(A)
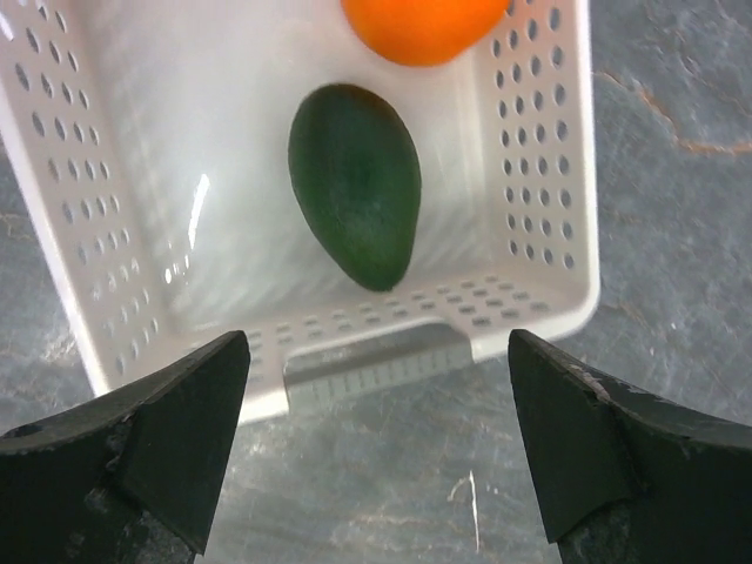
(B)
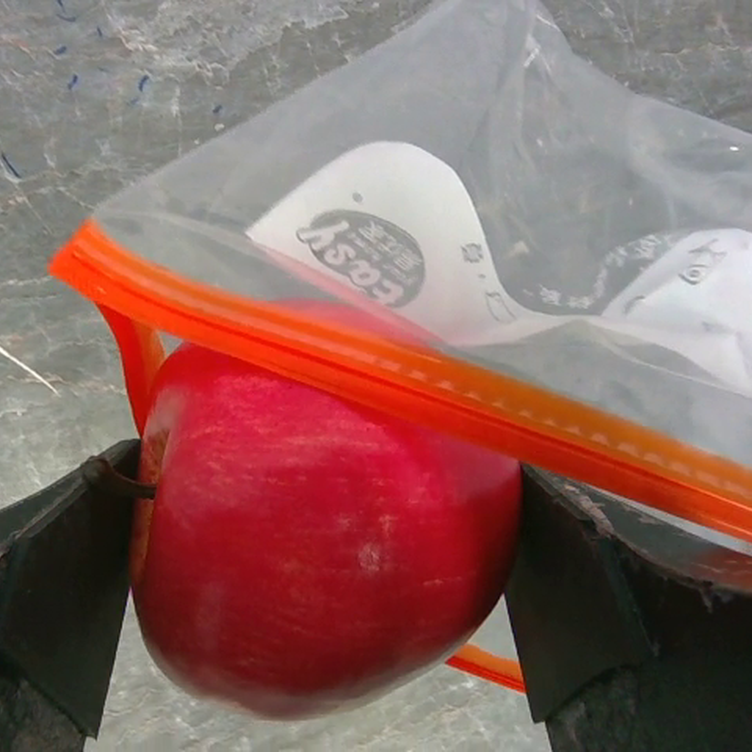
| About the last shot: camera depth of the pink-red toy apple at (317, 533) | 3.8 inches |
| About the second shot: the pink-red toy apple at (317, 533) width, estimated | 2.4 inches |
